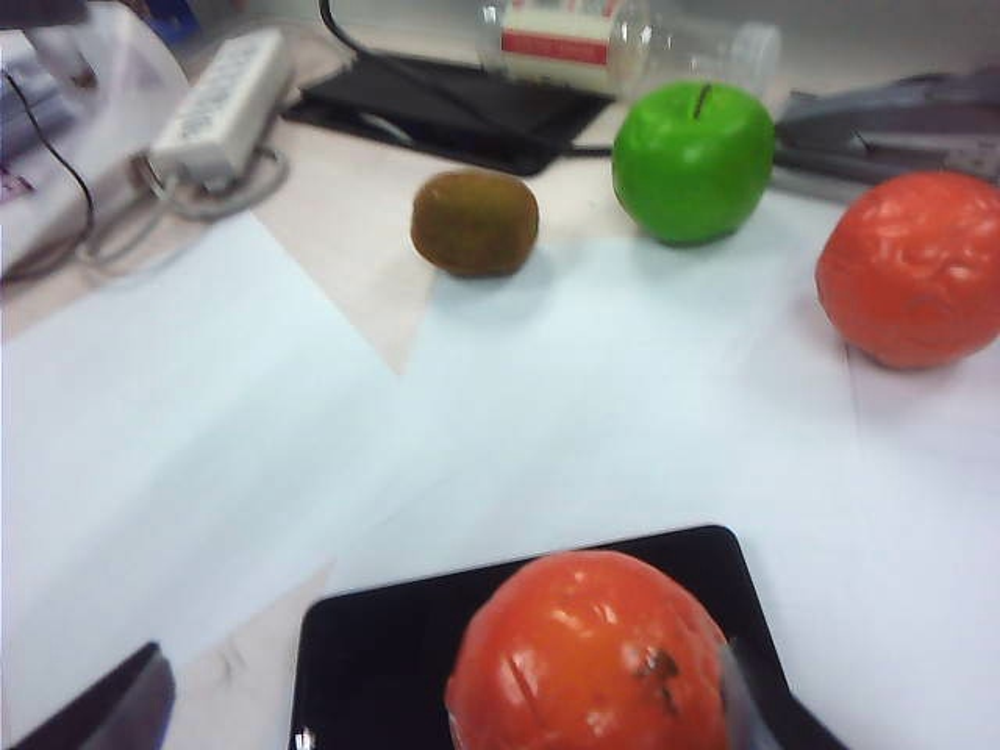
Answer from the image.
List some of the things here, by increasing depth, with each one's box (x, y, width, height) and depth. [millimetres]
black tray: [289, 527, 499, 223]; 259 mm
white paper sheet: [330, 195, 670, 555]; 331 mm
green apple: [612, 81, 163, 163]; 336 mm
white paper sheet: [3, 216, 399, 522]; 368 mm
brown kiwi: [411, 170, 128, 107]; 369 mm
clear plastic bottle: [478, 0, 303, 98]; 453 mm
white power strip: [148, 28, 144, 163]; 496 mm
black tray: [284, 56, 325, 121]; 556 mm

